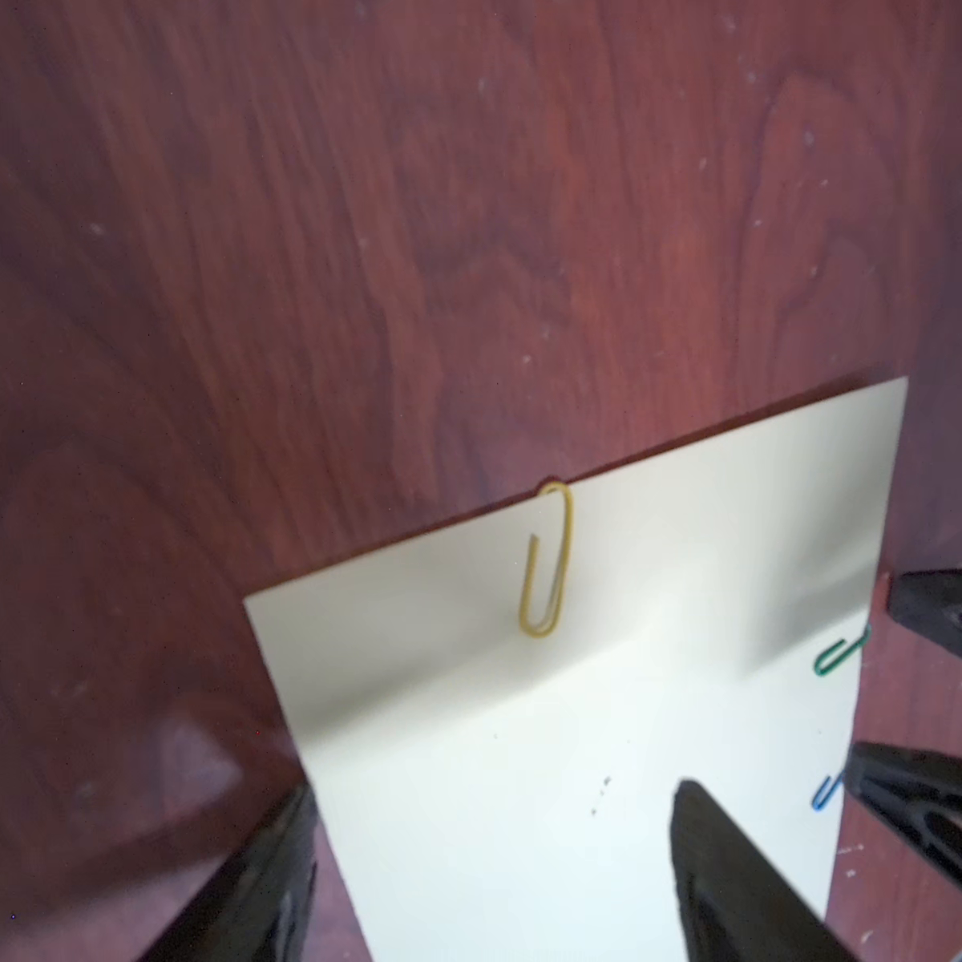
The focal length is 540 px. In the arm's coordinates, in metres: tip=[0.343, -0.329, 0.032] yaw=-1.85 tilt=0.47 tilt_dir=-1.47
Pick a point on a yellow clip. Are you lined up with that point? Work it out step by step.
Yellow clip: at (543, 629)
Going straight down, the gripper lands at: (466, 745)
Gap right in the picture ≈ 0.016 m
Gap up in the picture ≈ 0.020 m
Picture right, in the arm's axes = (cos(yaw), sin(yaw)) = (cos(-1.85), sin(-1.85)) = (-0.276, -0.961)
Picture up, in the arm's axes = (-sin(yaw), cos(yaw)) = (0.961, -0.276)
Move = gap right × picture right + gap up × picture up = 0.016 × (-0.276, -0.961) + 0.020 × (0.961, -0.276) = (0.015, -0.021) m
Goal = tip + move = (0.343, -0.329) + (0.015, -0.021) = (0.358, -0.350) m
Length of the move = √(0.015² + (-0.021)²) = 0.026 m
Lined up (within 0.02 m)? 0.026 ≥ 0.02, so no
